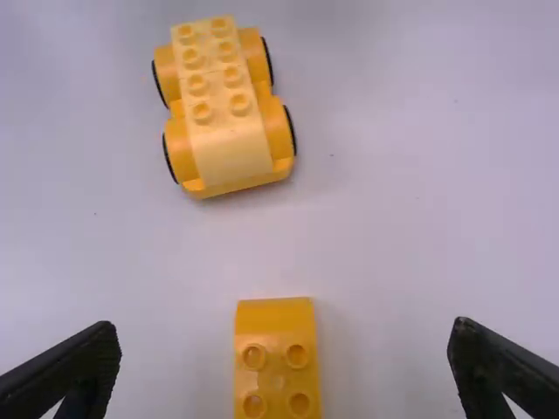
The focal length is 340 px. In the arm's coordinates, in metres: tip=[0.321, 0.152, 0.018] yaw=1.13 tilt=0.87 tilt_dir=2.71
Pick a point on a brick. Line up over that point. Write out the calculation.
Brick: at (277, 361)
Where the gripper would land: (284, 344)
Gap right in the picture ≈ -0.003 m
Gap up in the picture ≈ -0.006 m
Picture right, in the arm's axes = (cos(yaw), sin(yaw)) = (cos(1.13), sin(1.13)) = (0.427, 0.904)
Picture up, in the arm's axes = (-sin(yaw), cos(yaw)) = (-0.904, 0.427)
Move = gap right · picture right + gap up · picture up = -0.003 · (0.427, 0.904) + (-0.006) · (-0.904, 0.427) = (0.004, -0.005) m
Target = tip + move = (0.321, 0.152) + (0.004, -0.005) = (0.325, 0.147) m
Length of the move = √(0.004² + (-0.005)²) = 0.006 m
Lined up before the move (within 0.02 m)? 0.006 < 0.02, so yes
